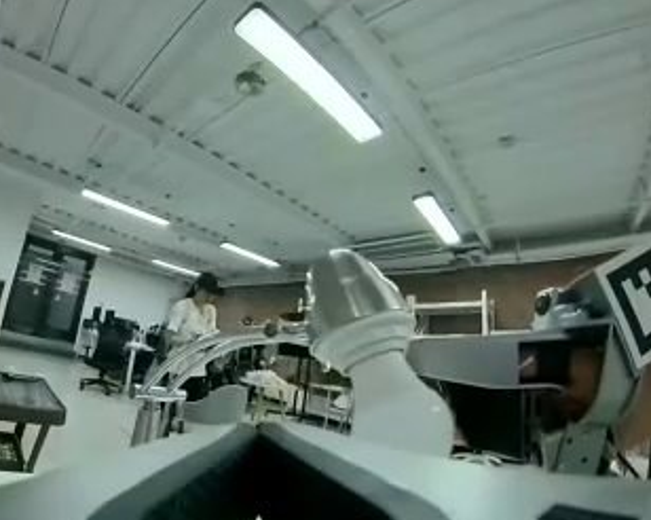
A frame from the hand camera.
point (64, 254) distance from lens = 13.4 feet
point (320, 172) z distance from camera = 10.9 feet
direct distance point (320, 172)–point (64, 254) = 14.2 feet
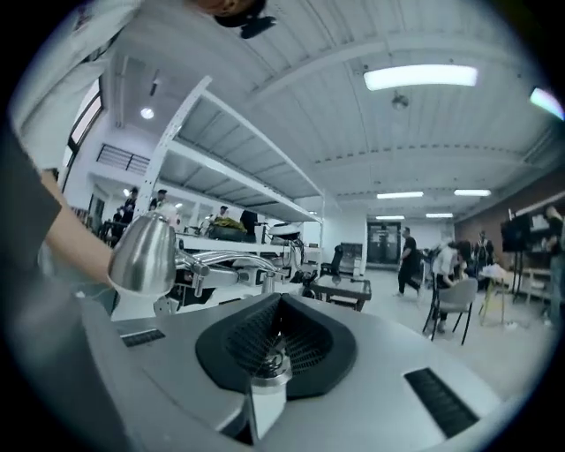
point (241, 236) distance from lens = 3.8 feet
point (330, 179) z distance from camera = 11.2 feet
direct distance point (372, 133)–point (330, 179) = 5.8 feet
